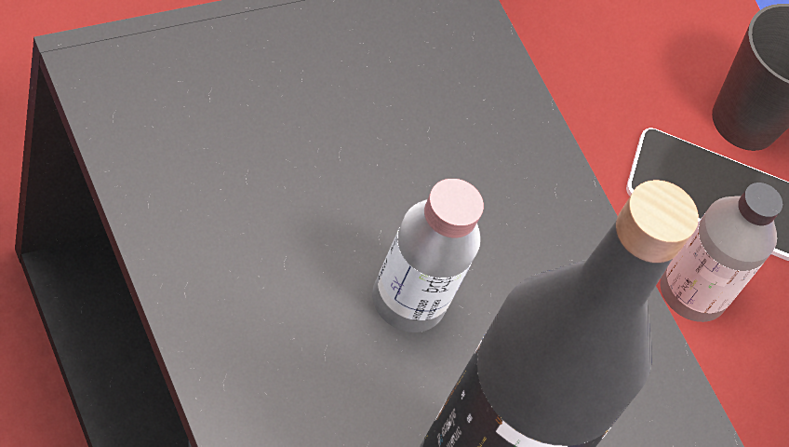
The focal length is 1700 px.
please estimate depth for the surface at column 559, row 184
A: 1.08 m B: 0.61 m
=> A: 1.08 m
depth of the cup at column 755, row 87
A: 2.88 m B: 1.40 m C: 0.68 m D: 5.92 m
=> B: 1.40 m
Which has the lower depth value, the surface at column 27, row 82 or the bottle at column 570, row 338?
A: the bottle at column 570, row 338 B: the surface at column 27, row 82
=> A: the bottle at column 570, row 338
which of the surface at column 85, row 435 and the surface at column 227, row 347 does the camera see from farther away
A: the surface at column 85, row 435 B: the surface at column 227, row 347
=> A: the surface at column 85, row 435
